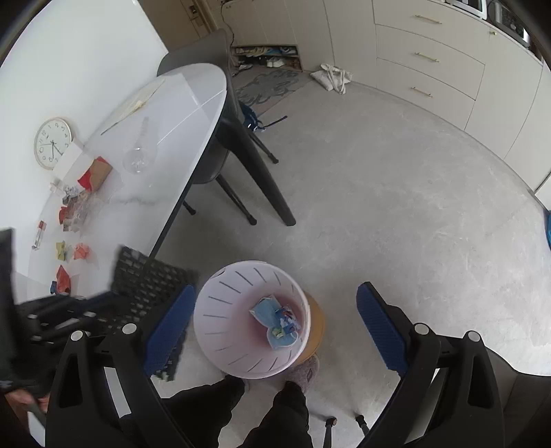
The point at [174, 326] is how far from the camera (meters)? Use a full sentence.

The point at [174, 326] is at a depth of 0.083 meters.

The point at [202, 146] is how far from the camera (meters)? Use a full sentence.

The point at [202, 146] is at a depth of 0.307 meters.

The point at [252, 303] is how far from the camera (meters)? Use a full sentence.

The point at [252, 303] is at a depth of 0.596 meters.

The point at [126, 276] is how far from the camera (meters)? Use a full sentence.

The point at [126, 276] is at a depth of 0.162 meters.

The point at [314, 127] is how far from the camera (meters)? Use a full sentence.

The point at [314, 127] is at a depth of 1.316 meters.

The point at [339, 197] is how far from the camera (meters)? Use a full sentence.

The point at [339, 197] is at a depth of 1.046 meters.

